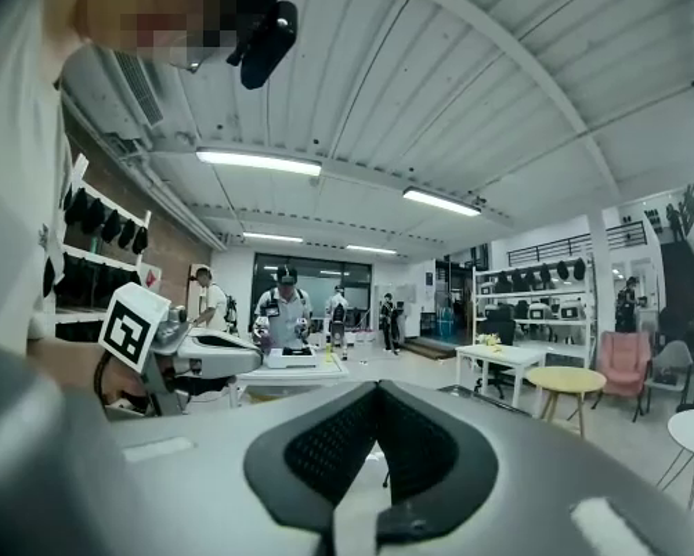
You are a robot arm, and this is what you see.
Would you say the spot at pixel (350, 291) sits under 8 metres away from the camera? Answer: yes
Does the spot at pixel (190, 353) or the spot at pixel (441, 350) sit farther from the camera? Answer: the spot at pixel (441, 350)
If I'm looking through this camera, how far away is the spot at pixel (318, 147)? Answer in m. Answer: ~2.11 metres
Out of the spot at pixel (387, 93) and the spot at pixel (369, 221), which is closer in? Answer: the spot at pixel (387, 93)
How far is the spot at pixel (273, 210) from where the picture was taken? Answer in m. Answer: ~3.89 metres
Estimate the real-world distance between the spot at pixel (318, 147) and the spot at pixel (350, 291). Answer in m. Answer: ~3.66 metres
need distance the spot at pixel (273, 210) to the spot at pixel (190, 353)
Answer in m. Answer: ~4.11 metres
